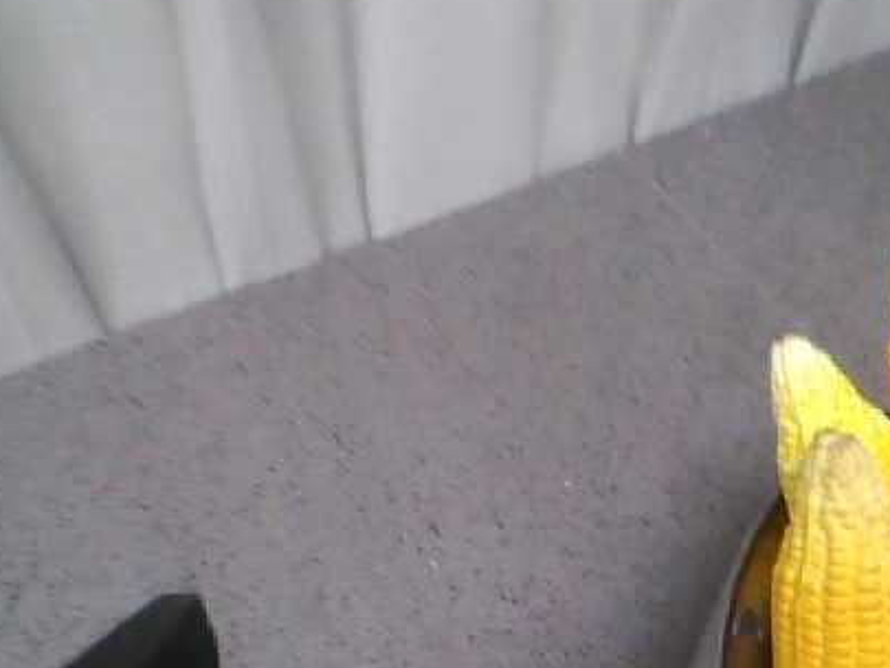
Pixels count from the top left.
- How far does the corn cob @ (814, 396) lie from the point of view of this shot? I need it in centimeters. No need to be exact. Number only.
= 31
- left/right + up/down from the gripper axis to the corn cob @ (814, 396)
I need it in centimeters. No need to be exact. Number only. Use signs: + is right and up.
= (8, -5)
